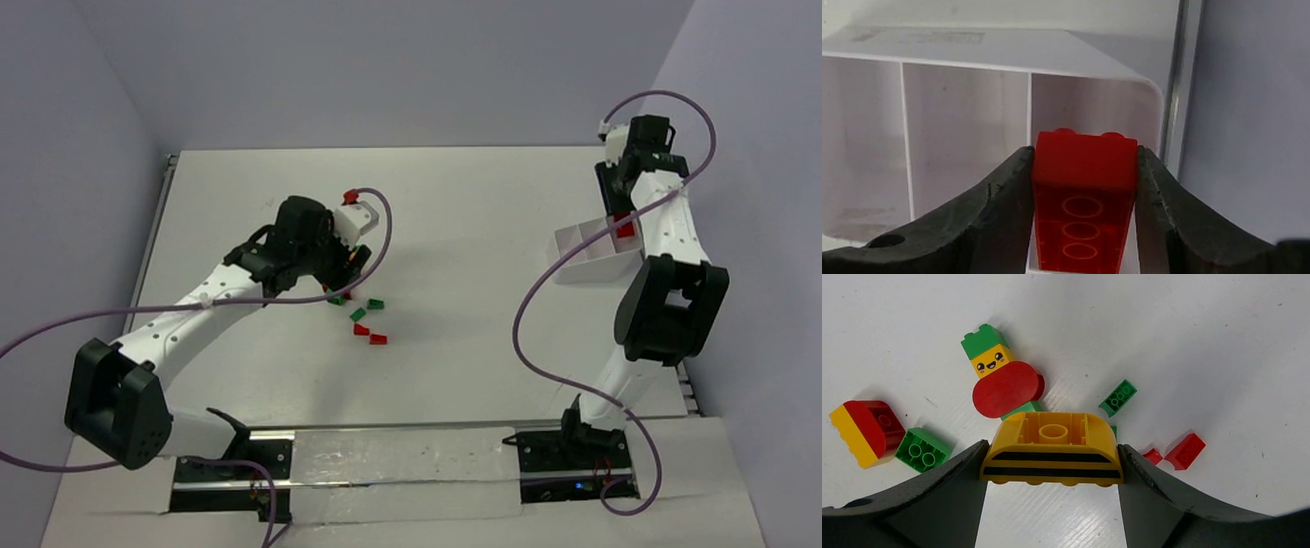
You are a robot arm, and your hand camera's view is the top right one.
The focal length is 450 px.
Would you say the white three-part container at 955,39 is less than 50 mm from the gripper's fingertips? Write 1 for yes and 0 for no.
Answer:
0
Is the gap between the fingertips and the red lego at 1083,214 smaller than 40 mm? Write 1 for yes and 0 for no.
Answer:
1
